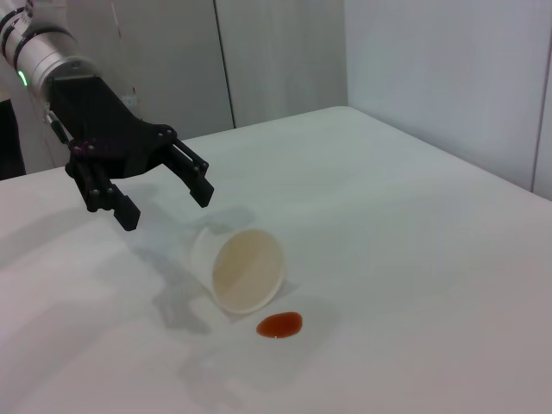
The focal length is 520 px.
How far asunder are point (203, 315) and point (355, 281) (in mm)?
140

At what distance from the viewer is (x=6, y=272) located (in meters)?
0.542

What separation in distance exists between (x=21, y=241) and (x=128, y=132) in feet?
0.890

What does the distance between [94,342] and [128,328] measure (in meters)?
0.028

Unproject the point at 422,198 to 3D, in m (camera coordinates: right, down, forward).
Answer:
(0.164, -0.011, 0.612)

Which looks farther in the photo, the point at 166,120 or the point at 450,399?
the point at 166,120

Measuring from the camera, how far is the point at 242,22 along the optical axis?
1379 mm

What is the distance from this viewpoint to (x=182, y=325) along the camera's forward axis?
1.455 ft

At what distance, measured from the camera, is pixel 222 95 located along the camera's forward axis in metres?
1.579

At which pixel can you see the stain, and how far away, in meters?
(280, 325), 0.433 meters

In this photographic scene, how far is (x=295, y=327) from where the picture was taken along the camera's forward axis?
0.429 m

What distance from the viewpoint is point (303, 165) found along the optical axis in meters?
0.728

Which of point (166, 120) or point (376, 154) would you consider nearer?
point (376, 154)

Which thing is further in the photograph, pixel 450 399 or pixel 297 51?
pixel 297 51

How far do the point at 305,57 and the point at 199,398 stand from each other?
37.06 inches

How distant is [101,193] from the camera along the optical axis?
1.259 feet

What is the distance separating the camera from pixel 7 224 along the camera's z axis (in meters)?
0.636

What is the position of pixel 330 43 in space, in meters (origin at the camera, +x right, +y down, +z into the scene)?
(0.101, -0.341, 1.083)
